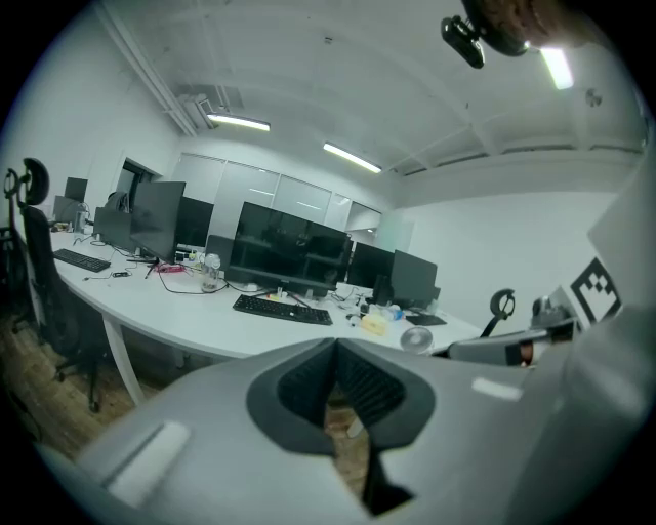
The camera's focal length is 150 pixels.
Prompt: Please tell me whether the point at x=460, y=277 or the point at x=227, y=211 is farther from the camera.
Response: The point at x=227, y=211

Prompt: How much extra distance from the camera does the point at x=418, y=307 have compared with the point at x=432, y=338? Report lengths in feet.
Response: 2.9 feet

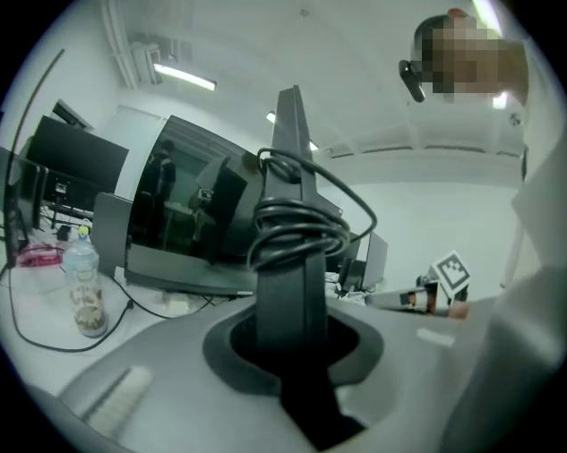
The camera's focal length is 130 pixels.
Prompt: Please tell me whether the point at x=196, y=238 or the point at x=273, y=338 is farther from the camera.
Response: The point at x=196, y=238

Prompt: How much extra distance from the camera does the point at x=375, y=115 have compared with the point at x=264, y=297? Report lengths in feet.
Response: 5.9 feet

